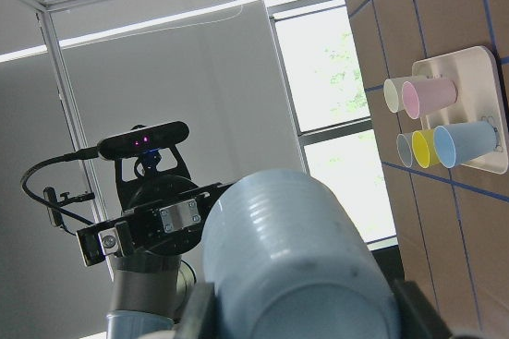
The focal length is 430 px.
Query: Does the cup at pixel column 460, row 142 measure wider than 0.11 m across? Answer yes or no.
Result: No
Query: Depth of the cup at pixel column 460, row 142 from the viewer? Measure in m.
Result: 0.713 m
